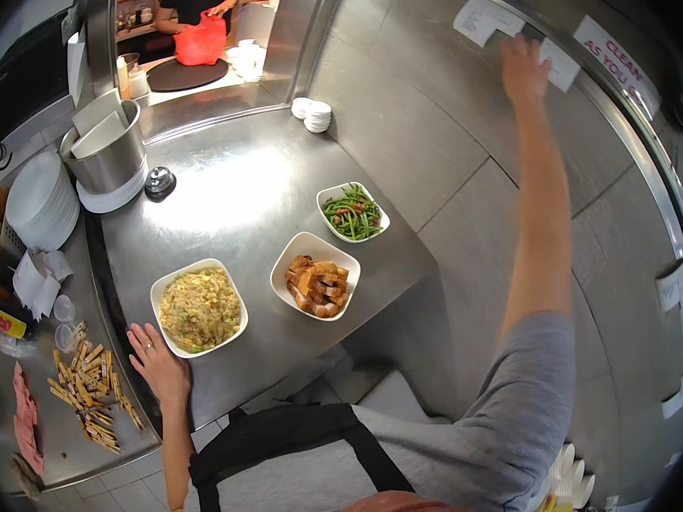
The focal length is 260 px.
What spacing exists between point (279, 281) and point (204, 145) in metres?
0.453

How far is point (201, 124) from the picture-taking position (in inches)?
24.39

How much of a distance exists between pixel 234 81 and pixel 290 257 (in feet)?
2.855

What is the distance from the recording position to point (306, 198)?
2.030 feet

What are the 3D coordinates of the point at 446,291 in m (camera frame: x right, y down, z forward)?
(0.300, 0.100, 0.700)

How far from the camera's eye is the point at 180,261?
436 millimetres

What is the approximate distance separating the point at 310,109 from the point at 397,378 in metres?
0.994

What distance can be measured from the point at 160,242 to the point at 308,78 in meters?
0.683

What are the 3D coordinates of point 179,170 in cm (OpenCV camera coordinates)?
(-39.7, -21.5, 53.6)

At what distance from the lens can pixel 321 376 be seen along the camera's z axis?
1.276 metres

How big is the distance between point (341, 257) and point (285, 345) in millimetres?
201

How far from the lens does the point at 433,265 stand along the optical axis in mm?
694

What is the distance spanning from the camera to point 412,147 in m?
0.591

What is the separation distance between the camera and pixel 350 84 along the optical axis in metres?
0.635

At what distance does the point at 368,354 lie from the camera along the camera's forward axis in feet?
3.830

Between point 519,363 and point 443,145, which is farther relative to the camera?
point 443,145

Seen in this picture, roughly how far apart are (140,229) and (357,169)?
24.03 inches

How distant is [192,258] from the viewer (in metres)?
0.449

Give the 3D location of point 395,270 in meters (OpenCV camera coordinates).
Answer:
(0.152, 0.039, 0.723)
